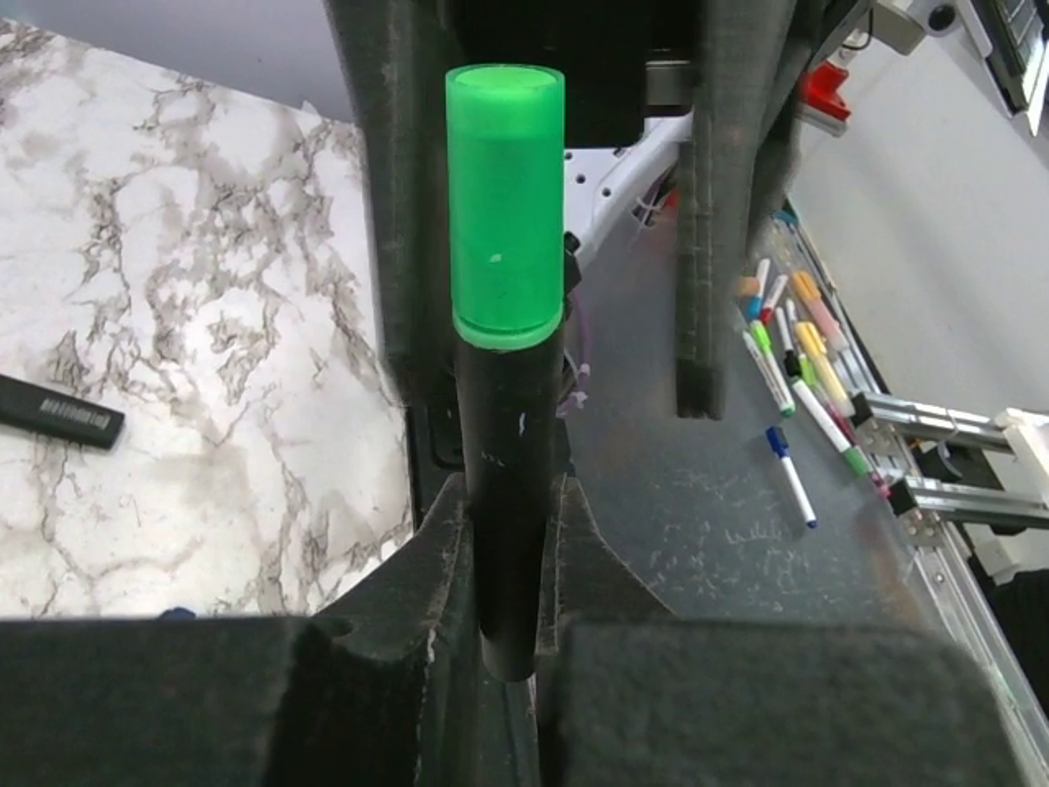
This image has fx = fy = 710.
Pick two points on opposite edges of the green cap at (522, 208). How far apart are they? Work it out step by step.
True span ≈ 1.4 cm
Endpoints: (449, 208), (563, 208)
Span in pixels = 563 - 449 = 114 px
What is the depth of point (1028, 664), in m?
0.93
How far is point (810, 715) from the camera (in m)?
0.03
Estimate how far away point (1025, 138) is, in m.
2.19
